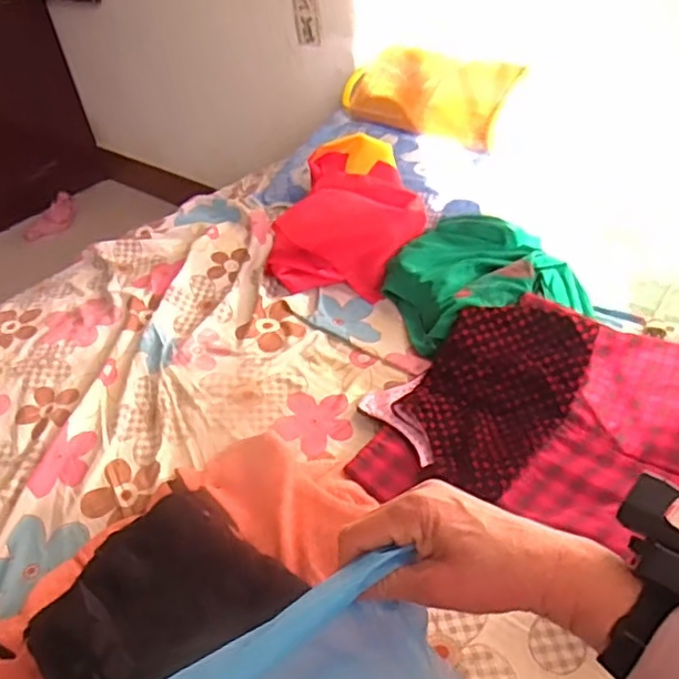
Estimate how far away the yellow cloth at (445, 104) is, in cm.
116.9
